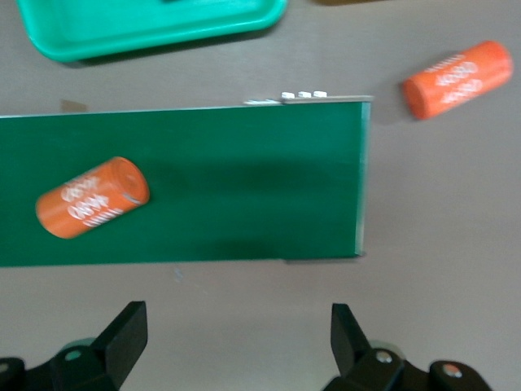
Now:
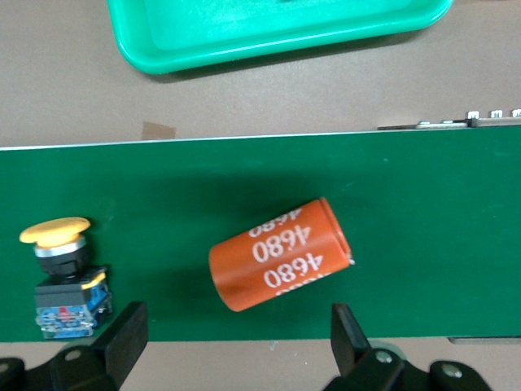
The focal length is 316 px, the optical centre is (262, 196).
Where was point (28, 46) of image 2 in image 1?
out of view
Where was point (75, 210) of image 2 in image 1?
out of view
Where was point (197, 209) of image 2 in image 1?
[89, 164]
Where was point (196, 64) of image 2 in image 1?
[94, 54]
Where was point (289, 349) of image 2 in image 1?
[190, 281]
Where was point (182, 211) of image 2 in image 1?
[79, 165]
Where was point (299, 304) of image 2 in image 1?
[170, 234]
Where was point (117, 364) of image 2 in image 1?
on the gripper
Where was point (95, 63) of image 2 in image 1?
[17, 51]
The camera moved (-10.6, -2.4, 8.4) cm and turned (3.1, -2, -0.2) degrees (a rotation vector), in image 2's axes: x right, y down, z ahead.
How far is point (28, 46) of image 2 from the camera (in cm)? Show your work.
Match in image 1: out of view, so can't triangulate
Depth by eye ~ 26.5 cm
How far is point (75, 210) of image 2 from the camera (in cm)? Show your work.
Match in image 1: out of view, so can't triangulate
Depth by eye ~ 21.7 cm
